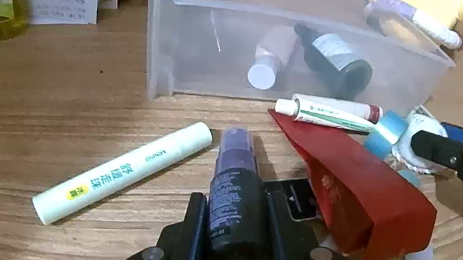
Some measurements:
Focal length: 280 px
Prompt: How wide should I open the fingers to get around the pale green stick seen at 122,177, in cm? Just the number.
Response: 1.6

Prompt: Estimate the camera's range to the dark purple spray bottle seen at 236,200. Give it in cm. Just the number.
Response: 10.5

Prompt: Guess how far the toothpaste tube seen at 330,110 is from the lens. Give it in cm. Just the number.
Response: 19.6

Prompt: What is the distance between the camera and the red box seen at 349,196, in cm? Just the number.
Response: 11.4

